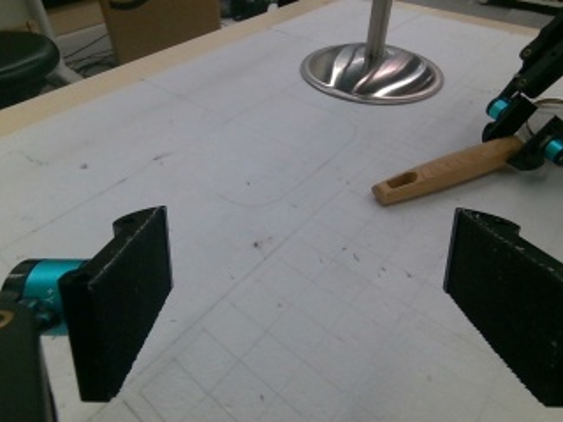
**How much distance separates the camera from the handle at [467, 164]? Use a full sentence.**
Along the camera's viewing axis, the handle at [467, 164] is 26 cm out.

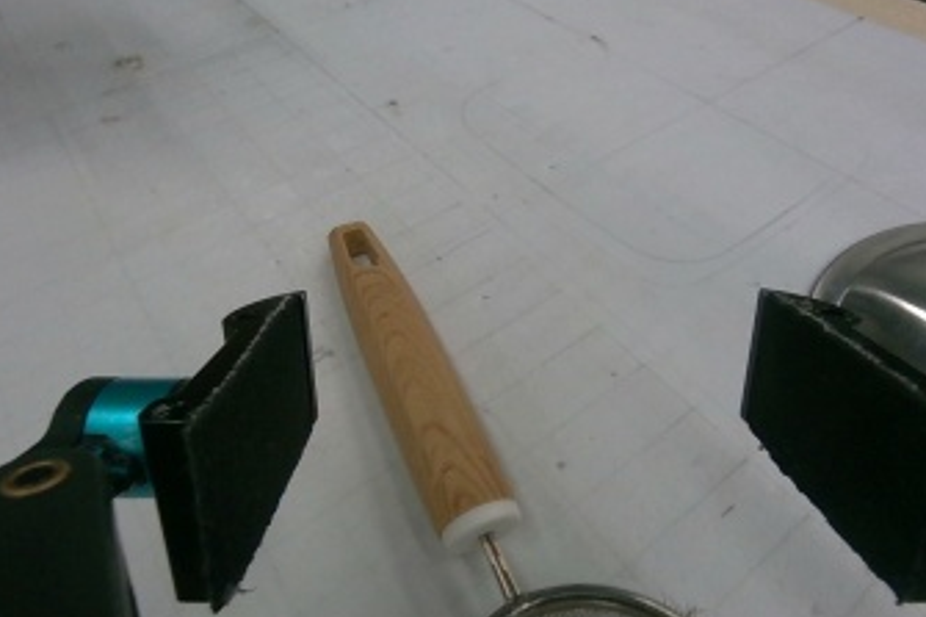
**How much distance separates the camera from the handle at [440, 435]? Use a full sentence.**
Along the camera's viewing axis, the handle at [440, 435] is 15 cm out.

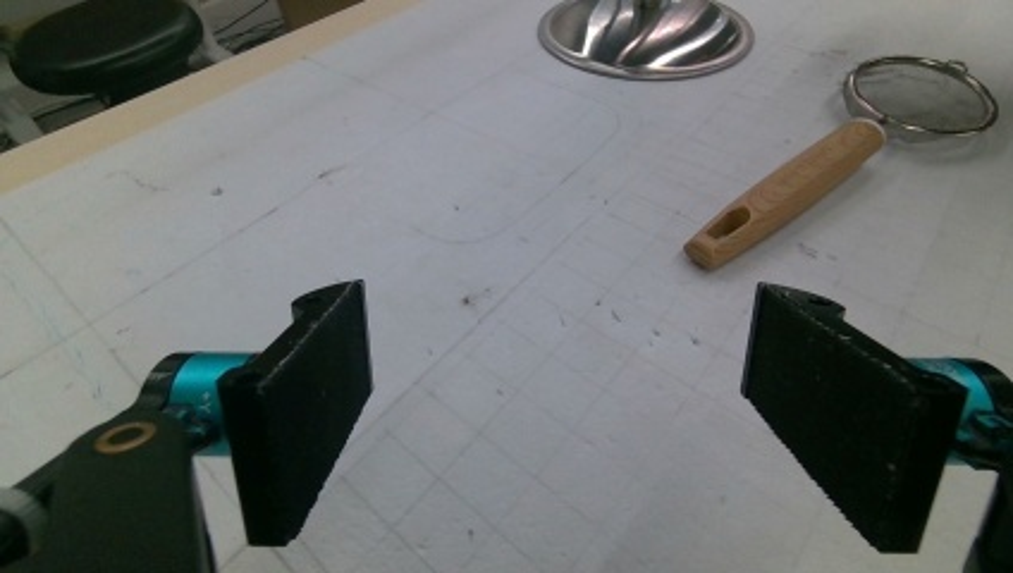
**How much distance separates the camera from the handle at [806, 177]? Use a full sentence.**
Along the camera's viewing axis, the handle at [806, 177] is 23 cm out.

